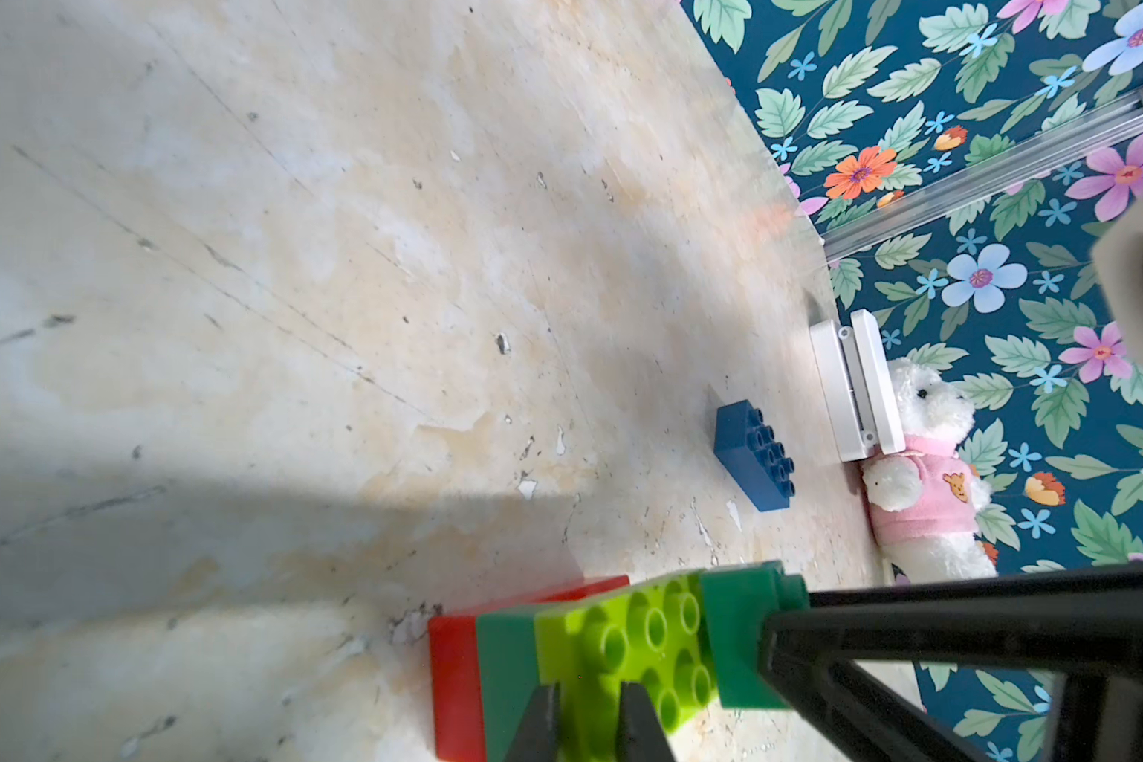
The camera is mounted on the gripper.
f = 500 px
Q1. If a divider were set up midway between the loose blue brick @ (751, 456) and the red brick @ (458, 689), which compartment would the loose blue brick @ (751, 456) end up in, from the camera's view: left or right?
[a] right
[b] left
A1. [a]

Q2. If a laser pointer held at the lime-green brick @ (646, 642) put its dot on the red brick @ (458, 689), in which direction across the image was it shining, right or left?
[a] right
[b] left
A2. [b]

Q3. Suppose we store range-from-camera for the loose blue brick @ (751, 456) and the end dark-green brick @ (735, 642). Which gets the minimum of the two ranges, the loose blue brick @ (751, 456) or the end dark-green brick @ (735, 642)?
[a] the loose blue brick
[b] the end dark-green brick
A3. [b]

